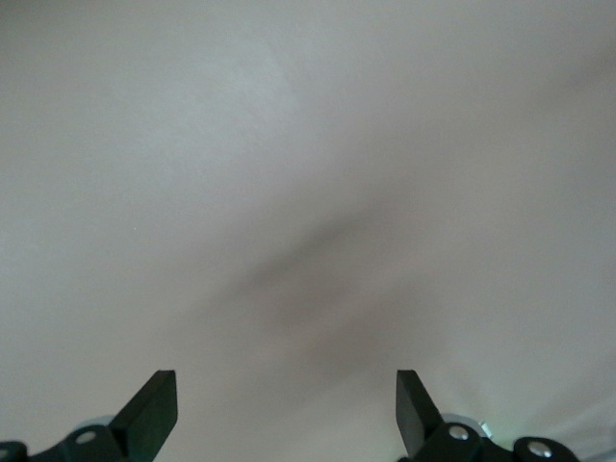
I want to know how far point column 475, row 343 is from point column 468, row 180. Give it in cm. Roughly 26.1 cm.
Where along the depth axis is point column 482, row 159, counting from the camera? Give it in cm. Close to 51.5 cm.
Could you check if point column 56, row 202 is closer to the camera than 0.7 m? Yes.
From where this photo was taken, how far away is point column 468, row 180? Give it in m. About 0.520 m.
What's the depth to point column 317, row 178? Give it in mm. That's 495 mm.
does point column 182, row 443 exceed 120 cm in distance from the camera No.
